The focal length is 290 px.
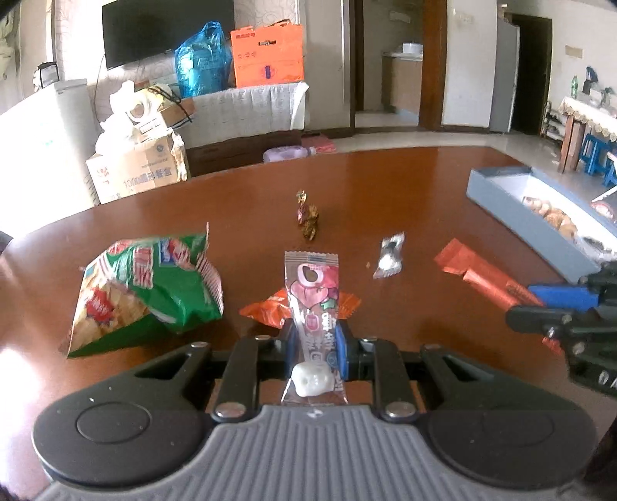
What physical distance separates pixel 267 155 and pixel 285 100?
1.245 ft

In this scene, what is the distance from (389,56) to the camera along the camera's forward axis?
2.95 metres

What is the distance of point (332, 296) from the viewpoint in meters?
0.16

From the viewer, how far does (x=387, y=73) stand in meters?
3.12

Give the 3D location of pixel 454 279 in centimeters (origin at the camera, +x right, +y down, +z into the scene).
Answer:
(13.6, 2.3, 25.7)

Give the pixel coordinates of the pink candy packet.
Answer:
[313, 293]

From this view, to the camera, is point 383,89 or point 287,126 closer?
point 287,126

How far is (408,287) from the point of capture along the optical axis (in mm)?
253

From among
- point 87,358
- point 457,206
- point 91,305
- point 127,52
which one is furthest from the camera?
point 127,52

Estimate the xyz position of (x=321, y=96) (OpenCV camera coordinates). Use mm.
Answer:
(46, -1285, 2046)

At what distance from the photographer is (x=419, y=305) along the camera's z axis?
23.5 cm

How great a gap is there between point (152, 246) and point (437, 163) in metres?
0.51

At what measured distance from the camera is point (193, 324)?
0.19 metres

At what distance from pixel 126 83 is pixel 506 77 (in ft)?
12.60

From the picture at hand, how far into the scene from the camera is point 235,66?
142.1 centimetres

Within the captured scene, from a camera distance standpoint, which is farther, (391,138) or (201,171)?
(391,138)

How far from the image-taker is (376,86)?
3318 mm

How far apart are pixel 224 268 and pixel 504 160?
25.72 inches
